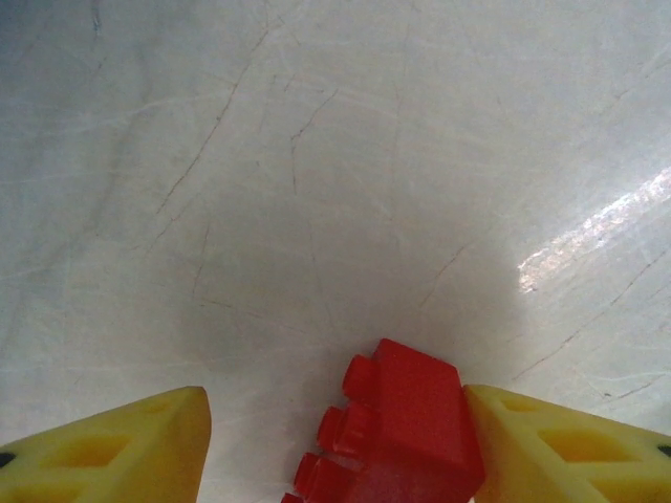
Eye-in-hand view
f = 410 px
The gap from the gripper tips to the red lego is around twenty-two millimetres.
